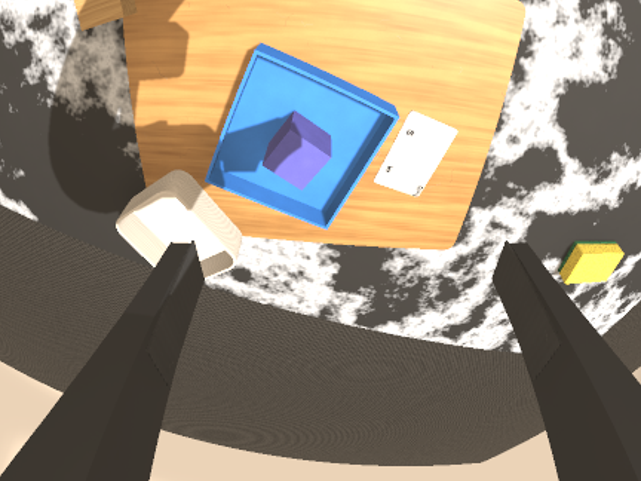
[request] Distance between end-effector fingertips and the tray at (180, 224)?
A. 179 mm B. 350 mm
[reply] B
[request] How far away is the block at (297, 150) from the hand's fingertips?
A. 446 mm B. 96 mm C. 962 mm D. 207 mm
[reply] D
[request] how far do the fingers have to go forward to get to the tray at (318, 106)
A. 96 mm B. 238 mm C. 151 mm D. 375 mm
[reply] B
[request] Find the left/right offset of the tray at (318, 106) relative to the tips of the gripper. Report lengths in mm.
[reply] 15 mm left
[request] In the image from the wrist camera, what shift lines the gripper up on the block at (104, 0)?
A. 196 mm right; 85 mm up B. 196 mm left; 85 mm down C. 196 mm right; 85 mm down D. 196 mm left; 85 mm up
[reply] D
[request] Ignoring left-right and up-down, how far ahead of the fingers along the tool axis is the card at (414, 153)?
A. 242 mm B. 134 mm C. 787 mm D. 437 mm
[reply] A
